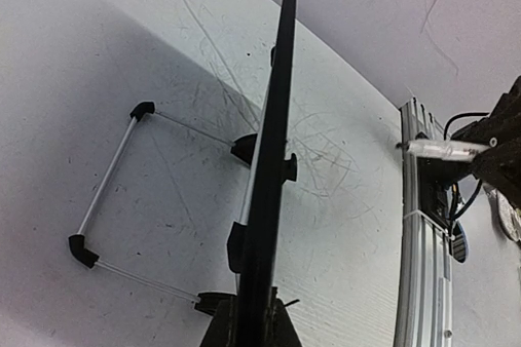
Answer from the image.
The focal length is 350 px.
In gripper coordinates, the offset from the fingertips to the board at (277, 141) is 0.006 m right, 0.049 m up and 0.014 m forward.
